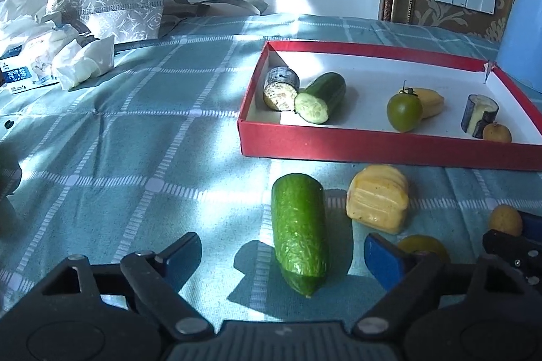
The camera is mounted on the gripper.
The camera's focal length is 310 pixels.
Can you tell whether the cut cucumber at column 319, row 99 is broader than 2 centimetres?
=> Yes
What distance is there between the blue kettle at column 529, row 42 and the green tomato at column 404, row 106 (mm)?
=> I'd say 358 millimetres.
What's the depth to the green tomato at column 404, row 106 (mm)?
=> It's about 255 millimetres away.
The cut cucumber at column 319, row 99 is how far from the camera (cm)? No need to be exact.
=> About 26 centimetres.
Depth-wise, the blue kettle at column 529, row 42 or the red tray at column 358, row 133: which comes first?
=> Looks like the red tray.
